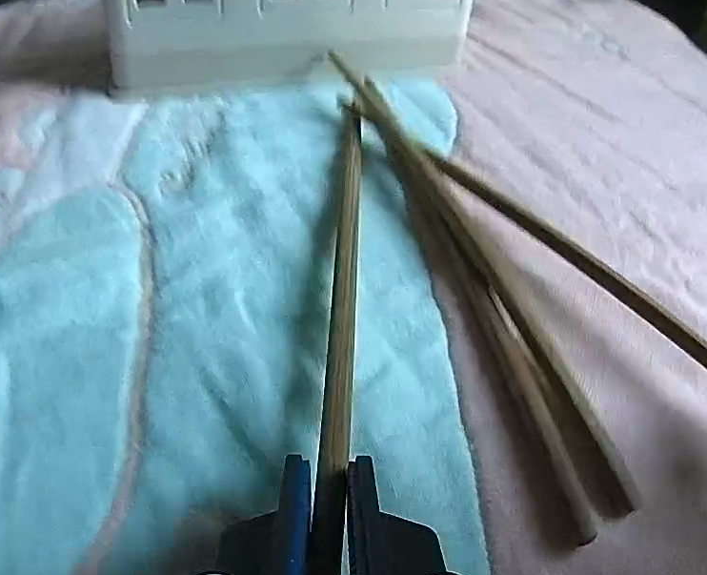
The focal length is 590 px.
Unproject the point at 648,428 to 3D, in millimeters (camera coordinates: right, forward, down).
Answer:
(89, 157, 41)

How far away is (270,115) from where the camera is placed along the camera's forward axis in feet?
0.844

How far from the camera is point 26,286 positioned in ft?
0.567

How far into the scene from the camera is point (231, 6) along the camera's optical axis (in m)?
0.246

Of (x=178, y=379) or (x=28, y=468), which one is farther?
(x=178, y=379)

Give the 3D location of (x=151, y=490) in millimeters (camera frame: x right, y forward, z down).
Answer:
(-49, 132, 49)

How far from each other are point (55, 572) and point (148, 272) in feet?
0.327

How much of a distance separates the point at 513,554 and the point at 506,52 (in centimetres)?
30.8

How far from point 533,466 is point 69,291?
0.149 m

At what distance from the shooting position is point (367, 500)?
10.3 centimetres

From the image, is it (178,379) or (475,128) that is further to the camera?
(475,128)

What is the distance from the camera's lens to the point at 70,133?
0.791 feet

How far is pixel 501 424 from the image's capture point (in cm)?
15.5

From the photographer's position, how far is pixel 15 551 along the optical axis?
115 mm

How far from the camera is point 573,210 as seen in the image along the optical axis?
22.7 cm

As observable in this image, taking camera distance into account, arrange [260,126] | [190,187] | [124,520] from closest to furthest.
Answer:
1. [124,520]
2. [190,187]
3. [260,126]

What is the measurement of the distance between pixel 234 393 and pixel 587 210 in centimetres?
16.0

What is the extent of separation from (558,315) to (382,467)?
8.3 centimetres

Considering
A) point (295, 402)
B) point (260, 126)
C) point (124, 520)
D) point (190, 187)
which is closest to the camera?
point (124, 520)

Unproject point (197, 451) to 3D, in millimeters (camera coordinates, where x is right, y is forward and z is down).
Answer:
(-39, 141, 41)

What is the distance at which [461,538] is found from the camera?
13.1cm

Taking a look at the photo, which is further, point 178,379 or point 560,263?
point 560,263

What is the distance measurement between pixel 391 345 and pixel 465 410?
2.9 cm
